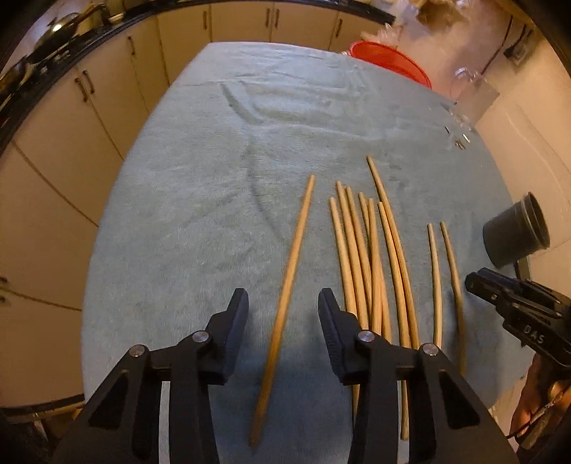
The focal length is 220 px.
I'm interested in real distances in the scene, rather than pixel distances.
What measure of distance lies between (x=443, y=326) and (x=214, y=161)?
0.941ft

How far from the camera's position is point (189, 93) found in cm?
24.1

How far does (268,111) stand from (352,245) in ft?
0.621

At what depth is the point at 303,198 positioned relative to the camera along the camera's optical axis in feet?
0.644

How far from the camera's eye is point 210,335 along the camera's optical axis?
0.250 feet

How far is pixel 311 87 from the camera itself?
27.7cm

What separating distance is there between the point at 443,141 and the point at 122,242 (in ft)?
1.585

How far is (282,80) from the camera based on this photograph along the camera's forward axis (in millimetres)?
275

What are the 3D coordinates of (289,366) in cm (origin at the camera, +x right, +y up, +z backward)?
(0.5, -9.5, -14.2)

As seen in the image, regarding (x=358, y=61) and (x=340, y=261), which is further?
(x=358, y=61)

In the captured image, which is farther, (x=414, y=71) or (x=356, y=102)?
(x=414, y=71)

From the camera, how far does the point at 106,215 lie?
0.531 ft

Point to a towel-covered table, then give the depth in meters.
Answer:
[214, 178], 0.192 meters

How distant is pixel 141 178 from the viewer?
18.2 centimetres

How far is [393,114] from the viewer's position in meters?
0.284

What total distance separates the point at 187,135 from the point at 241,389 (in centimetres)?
25.0

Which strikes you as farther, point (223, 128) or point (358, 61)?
point (358, 61)

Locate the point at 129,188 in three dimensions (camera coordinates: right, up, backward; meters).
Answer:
(-0.154, 0.049, -0.176)
